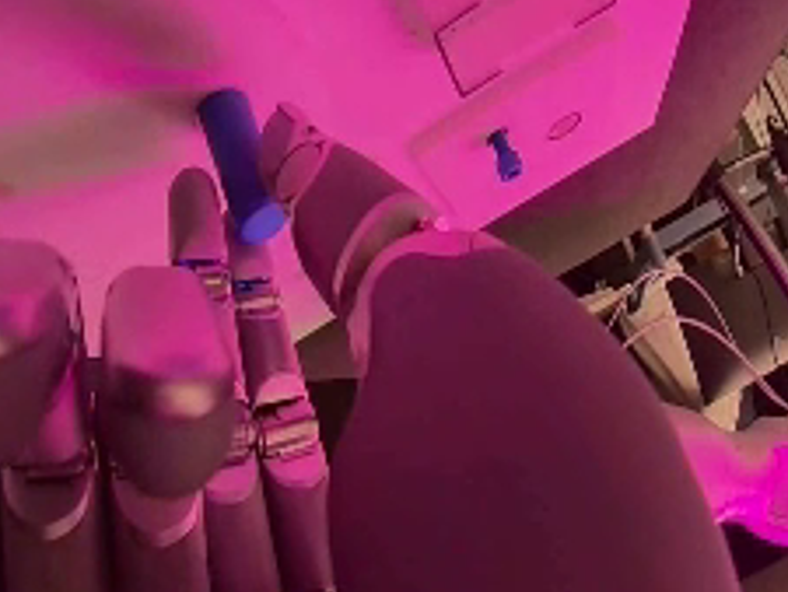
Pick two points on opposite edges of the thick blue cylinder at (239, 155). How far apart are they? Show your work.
Physical size ≈ 4.0 cm
Opposite edges: (219, 93), (265, 237)
Size in the image = √((265 - 219)² + (237 - 93)²) = 151 px
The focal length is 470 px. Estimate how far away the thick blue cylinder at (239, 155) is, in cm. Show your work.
Distance = focal length · physical size / size in the image = 470 · 4.0 / 151 = 12.5 cm
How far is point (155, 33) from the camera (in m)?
0.114
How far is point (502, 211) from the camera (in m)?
0.353
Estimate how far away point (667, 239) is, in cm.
119.4
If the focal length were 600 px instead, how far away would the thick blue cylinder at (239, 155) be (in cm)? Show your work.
Distance = focal length · physical size / size in the image = 600 · 4.0 / 151 = 15.9 cm
